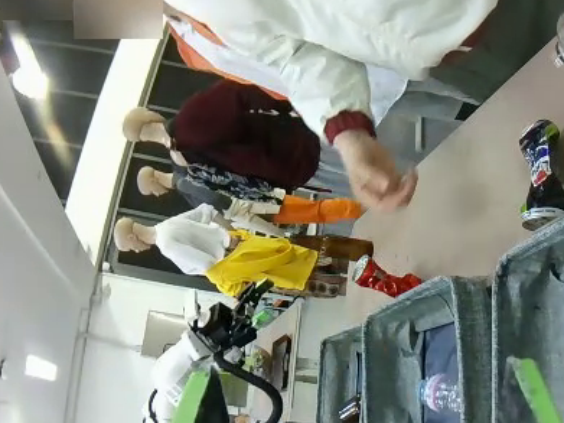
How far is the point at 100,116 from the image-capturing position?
18.306 ft

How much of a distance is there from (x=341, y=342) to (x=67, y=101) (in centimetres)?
515.3

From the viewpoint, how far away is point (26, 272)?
3616 millimetres

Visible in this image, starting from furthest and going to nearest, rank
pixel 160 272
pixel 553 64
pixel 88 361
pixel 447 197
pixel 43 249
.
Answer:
pixel 160 272 > pixel 88 361 > pixel 43 249 > pixel 447 197 > pixel 553 64

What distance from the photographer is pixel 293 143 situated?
219.9cm

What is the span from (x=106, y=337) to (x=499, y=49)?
558.5cm

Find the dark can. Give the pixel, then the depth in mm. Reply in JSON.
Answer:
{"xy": [541, 185], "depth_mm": 532}

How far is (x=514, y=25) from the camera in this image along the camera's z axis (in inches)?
29.02

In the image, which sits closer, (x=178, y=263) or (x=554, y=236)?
(x=554, y=236)

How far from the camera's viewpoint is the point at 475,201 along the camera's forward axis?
30.03 inches

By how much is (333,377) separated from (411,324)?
34.8cm

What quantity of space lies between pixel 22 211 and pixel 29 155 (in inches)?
15.52

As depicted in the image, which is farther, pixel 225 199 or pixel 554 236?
pixel 225 199

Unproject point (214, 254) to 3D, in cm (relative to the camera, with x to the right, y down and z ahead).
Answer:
(-34.2, 21.4, 260.7)

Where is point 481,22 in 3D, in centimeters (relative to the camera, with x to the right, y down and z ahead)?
(28.7, -28.5, 70.2)

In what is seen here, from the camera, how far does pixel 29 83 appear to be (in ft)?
13.58

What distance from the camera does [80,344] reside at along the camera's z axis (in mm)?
5222

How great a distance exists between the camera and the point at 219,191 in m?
2.44
